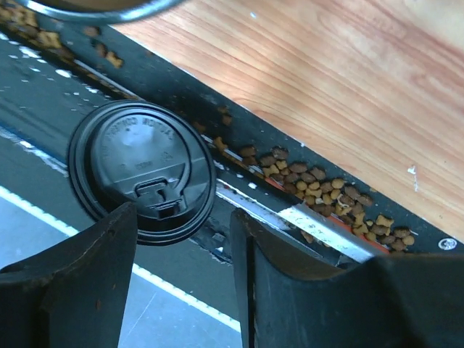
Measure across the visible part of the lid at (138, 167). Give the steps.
Actual size ≈ 9.3 cm
Edge pixels: (75, 132), (210, 208)
Size in the image = √((210 − 75)² + (208 − 132)²) = 155 px
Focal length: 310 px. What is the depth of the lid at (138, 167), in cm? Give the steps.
Depth = focal length × actual size / size in the image = 310 × 9.3 / 155 = 18.6 cm
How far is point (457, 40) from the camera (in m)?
0.126
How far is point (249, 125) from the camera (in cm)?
18.8
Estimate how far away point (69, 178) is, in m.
0.195
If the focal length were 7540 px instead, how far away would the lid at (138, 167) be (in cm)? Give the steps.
Depth = focal length × actual size / size in the image = 7540 × 9.3 / 155 = 452.4 cm
